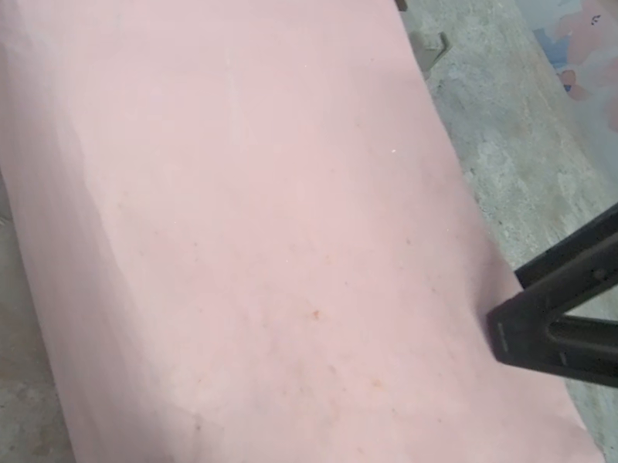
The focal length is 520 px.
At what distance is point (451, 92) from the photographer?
427 millimetres

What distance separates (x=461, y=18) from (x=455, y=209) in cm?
36.3

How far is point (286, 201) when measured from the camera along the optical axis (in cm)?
13.8

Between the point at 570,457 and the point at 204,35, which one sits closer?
the point at 204,35

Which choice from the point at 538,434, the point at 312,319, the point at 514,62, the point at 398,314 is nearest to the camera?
the point at 312,319

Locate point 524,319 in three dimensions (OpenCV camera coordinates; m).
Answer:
(0.061, 0.025, 0.167)

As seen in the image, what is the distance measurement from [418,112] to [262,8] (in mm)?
67

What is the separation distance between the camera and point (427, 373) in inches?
5.87

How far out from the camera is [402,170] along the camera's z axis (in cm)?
17.7

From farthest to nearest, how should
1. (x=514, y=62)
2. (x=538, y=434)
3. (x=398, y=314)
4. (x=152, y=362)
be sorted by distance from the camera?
(x=514, y=62) → (x=538, y=434) → (x=398, y=314) → (x=152, y=362)

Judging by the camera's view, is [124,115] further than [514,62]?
No

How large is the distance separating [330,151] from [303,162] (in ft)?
0.043

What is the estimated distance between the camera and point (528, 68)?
56.2cm

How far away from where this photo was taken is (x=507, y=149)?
451mm

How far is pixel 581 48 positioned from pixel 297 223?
0.615 meters

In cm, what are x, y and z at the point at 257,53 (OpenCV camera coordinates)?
(-1.6, -4.8, 15.3)

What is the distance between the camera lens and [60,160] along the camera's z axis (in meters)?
0.104

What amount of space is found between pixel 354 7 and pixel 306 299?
11.5cm

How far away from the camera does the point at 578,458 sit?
18.1 centimetres

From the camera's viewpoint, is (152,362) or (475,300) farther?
(475,300)

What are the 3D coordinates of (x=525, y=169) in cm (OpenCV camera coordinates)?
(16.6, -4.5, 45.6)

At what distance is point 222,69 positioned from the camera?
5.55 inches
